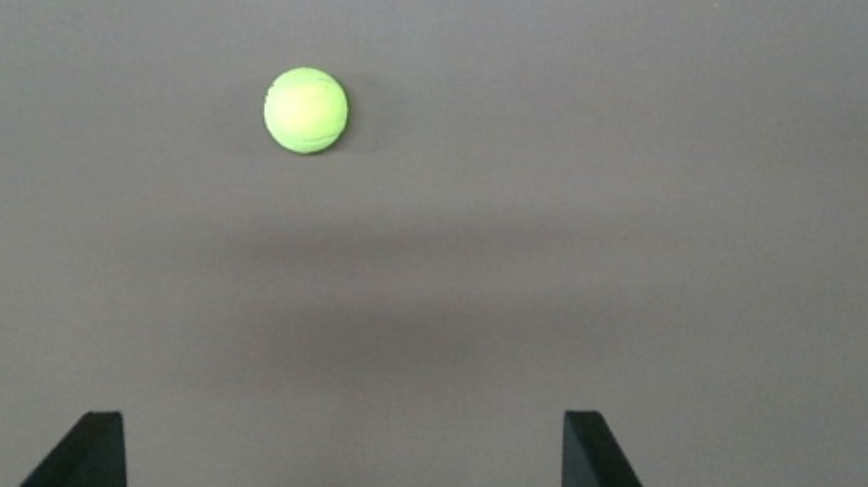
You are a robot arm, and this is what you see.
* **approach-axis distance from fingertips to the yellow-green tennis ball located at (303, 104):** 16.3 inches
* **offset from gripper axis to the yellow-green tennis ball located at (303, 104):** Left by 2.3 inches; up by 2.2 inches
